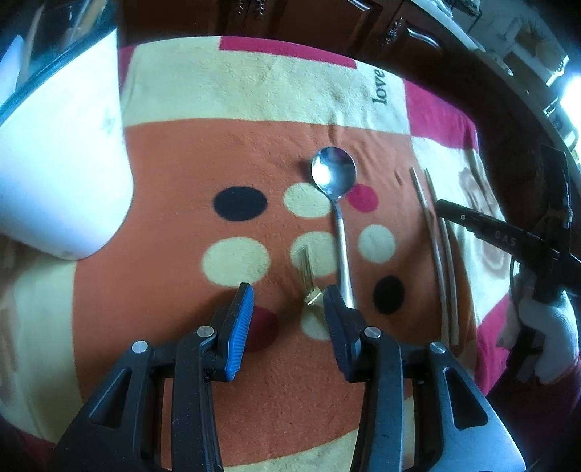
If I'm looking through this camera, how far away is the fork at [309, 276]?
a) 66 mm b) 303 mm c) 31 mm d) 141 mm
d
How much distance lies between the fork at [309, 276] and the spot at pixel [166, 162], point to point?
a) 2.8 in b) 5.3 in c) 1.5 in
b
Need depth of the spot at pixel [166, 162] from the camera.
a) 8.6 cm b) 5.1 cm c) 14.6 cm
c
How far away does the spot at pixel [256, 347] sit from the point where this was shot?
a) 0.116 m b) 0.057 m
a
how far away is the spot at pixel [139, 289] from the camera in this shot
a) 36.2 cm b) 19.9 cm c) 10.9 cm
c
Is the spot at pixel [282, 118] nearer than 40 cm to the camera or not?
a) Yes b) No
a
